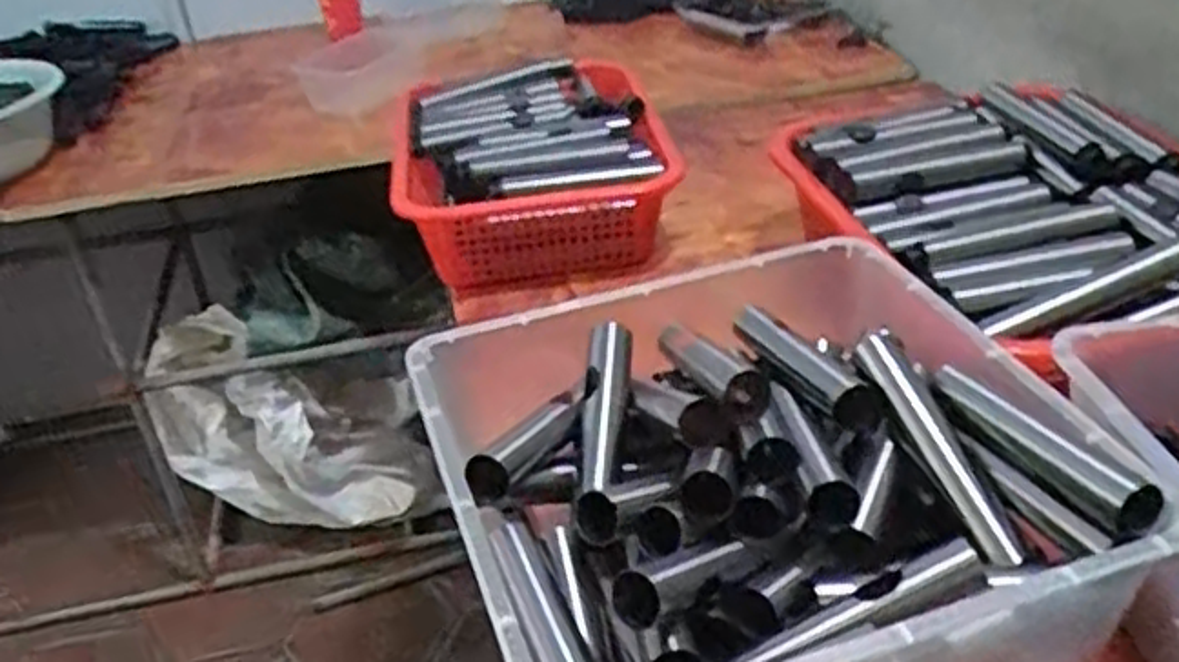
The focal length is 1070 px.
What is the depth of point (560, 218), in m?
0.97
